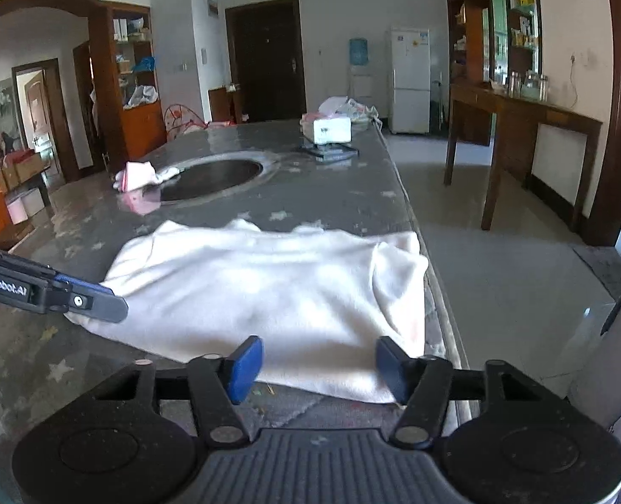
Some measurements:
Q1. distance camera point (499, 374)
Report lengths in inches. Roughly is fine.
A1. Roughly 3 in.

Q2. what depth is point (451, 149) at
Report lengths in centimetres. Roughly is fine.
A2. It's roughly 211 cm from the lens.

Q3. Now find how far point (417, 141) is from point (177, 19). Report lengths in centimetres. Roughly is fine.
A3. Approximately 336 cm.

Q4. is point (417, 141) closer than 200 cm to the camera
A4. no

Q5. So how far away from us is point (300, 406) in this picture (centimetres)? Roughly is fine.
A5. About 16 cm from the camera.

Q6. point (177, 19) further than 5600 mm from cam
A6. no

